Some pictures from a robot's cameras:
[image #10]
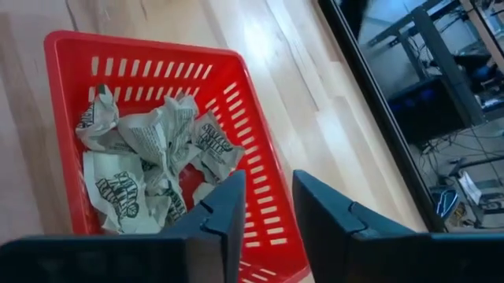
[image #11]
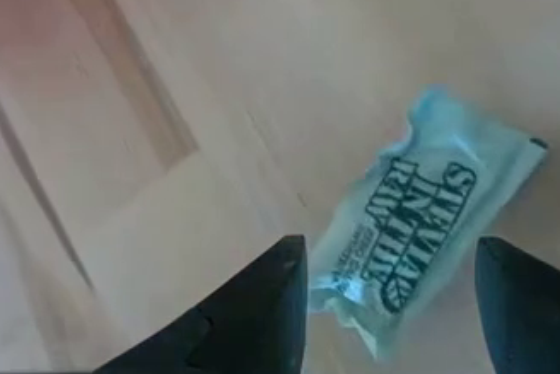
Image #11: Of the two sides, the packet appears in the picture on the right.
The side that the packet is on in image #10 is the left.
